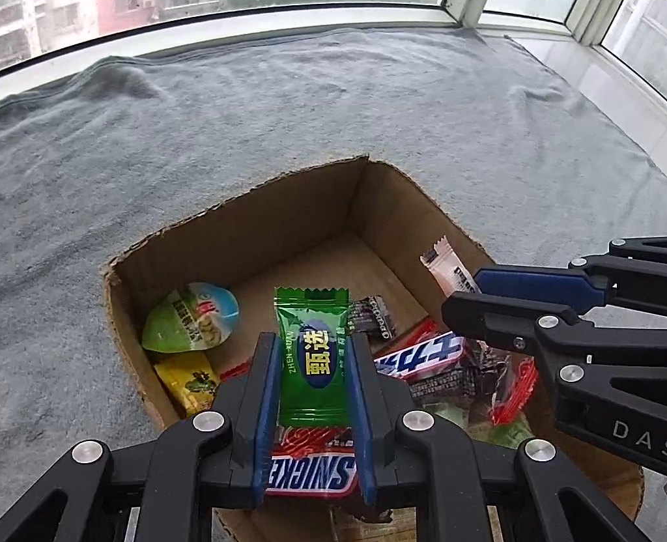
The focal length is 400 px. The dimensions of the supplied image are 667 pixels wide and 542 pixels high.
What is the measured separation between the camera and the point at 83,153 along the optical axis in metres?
0.263

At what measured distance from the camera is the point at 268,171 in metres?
0.295

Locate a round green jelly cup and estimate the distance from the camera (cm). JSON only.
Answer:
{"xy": [191, 316], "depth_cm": 18.7}

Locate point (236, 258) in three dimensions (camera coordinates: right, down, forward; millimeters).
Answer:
(-53, -6, 216)

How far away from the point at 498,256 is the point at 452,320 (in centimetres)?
16.8

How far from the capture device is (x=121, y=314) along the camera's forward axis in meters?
0.157

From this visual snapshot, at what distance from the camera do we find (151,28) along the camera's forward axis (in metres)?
0.353

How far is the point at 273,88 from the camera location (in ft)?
1.181

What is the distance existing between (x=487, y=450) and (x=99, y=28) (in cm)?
47.1

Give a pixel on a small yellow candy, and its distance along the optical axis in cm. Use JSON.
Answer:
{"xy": [188, 381], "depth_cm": 17.9}

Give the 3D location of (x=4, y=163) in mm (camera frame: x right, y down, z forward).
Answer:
(-270, -83, 237)

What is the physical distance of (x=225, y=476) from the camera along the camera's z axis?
0.068 meters

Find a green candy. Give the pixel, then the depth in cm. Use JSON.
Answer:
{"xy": [312, 356], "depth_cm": 12.1}

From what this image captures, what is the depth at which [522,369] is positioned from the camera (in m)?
0.188

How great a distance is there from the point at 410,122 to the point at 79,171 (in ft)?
1.007

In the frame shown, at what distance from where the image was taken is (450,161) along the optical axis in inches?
13.95

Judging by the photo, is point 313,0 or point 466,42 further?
point 466,42

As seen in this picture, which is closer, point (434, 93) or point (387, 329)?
point (387, 329)

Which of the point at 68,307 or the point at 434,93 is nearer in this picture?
the point at 68,307

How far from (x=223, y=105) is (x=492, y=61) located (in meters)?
0.466
